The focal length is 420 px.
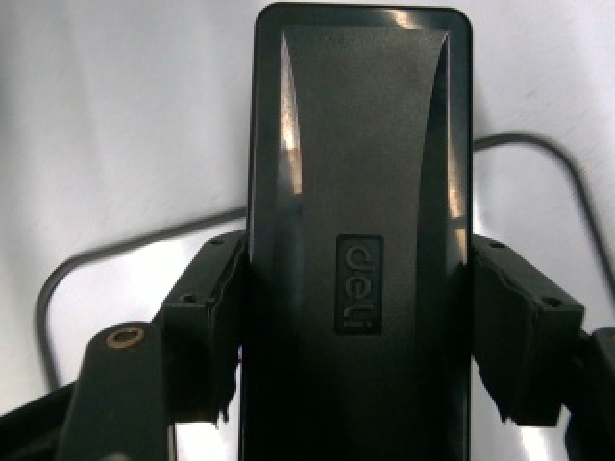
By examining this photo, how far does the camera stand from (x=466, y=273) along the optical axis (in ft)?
0.257

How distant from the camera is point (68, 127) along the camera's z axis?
0.408ft

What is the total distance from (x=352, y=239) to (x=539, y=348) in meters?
0.034

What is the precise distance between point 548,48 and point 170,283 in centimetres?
13.1

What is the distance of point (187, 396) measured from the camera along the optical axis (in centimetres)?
6.3

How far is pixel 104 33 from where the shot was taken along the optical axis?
12.6 centimetres

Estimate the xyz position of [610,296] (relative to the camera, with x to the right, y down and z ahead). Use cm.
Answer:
(8.5, 1.9, 11.6)

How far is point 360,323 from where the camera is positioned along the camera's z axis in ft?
0.250

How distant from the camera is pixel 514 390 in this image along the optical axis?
0.214 ft

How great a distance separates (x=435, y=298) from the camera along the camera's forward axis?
7.7 cm

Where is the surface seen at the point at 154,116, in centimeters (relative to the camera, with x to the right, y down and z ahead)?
(-4.6, -3.4, 12.4)

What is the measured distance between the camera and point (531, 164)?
0.119 meters

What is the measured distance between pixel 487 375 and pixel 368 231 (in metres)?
0.033

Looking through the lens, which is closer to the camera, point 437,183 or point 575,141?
point 437,183

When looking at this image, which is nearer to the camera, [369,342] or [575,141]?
[369,342]

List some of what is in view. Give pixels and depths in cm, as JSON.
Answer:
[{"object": "black stapler", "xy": [360, 239], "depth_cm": 7.8}]
